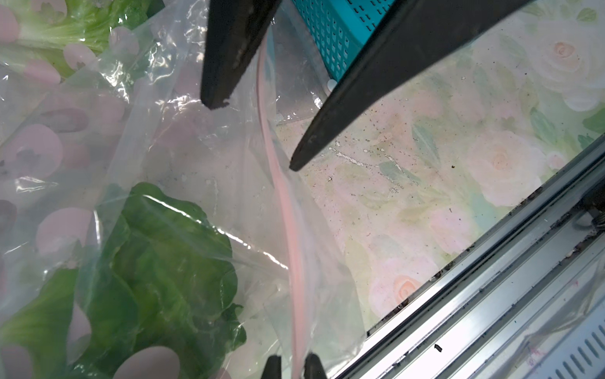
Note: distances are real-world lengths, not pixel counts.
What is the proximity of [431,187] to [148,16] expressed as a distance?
1.053 ft

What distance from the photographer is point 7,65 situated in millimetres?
220

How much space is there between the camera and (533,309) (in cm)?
26.8

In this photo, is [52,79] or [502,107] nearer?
[52,79]

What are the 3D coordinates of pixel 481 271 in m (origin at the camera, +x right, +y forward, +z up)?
(0.188, 0.276, -0.081)

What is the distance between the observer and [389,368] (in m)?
0.237

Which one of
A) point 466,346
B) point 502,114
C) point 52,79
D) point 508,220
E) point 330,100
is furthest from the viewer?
point 502,114

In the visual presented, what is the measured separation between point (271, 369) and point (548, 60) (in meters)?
0.497

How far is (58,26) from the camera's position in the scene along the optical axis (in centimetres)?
21.5

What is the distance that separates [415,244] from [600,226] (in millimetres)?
222

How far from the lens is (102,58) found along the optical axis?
0.229 metres

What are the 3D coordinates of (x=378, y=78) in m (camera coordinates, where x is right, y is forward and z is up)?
(0.019, 0.068, 0.025)

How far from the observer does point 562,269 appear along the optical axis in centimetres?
28.5

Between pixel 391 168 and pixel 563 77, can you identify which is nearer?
pixel 391 168

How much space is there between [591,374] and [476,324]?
0.119 metres

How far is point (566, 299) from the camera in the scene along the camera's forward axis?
0.901ft

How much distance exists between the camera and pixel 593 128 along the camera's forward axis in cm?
34.8

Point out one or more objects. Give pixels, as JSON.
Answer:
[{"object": "chinese cabbages", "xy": [170, 267]}]
